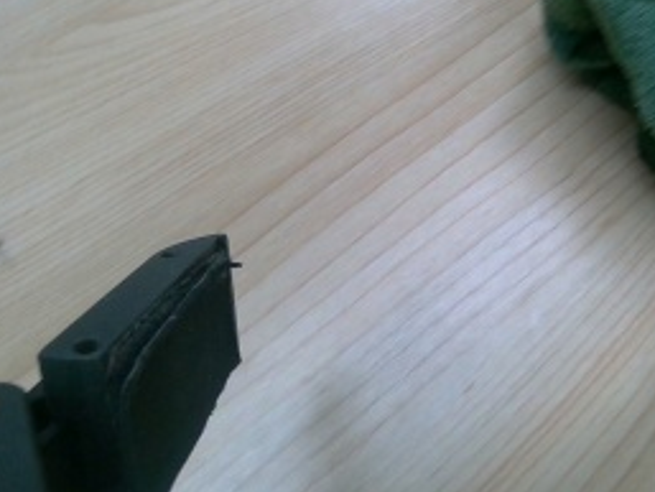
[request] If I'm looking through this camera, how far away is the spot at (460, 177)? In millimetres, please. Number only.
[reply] 164
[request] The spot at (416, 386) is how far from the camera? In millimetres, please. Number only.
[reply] 142
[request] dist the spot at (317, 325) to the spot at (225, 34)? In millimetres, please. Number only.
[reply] 113
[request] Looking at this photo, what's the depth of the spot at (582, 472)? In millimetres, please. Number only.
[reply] 127
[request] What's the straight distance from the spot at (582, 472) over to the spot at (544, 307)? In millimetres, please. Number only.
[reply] 42
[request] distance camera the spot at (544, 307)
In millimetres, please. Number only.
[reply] 145
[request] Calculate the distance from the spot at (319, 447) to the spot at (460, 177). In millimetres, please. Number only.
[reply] 86
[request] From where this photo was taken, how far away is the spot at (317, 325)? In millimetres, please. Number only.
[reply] 153
